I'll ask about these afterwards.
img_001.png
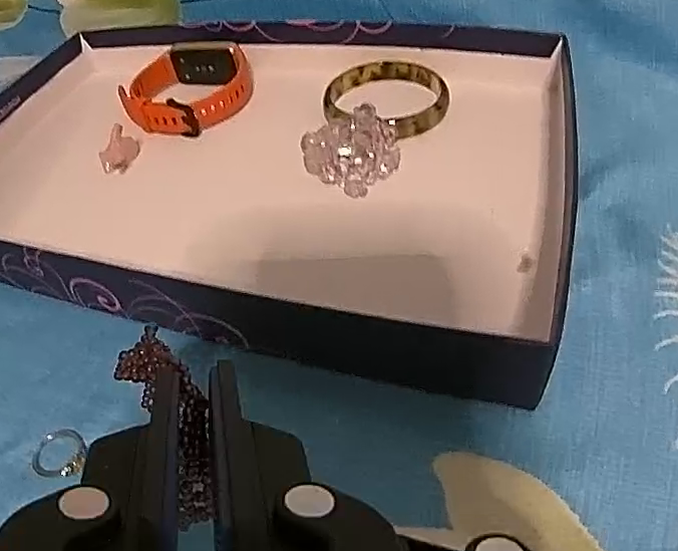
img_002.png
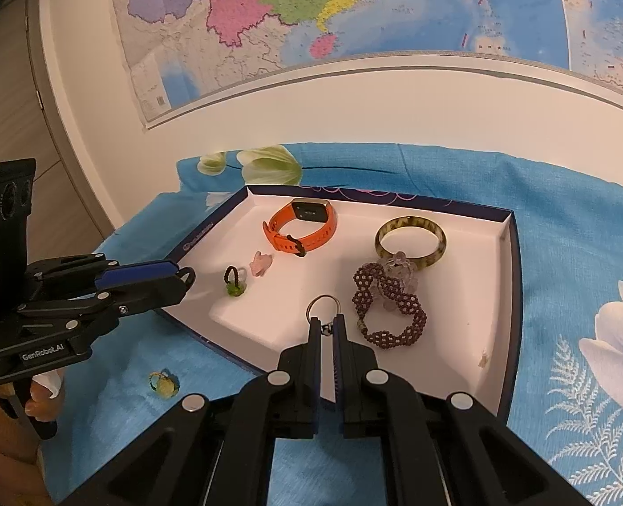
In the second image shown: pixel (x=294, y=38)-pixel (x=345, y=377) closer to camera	Pixel (x=345, y=377)
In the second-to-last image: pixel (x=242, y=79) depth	299 millimetres
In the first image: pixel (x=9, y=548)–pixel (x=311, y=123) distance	254 millimetres
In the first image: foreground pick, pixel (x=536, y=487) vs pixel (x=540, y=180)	Pixel (x=536, y=487)
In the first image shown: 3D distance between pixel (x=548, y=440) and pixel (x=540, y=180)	117 millimetres
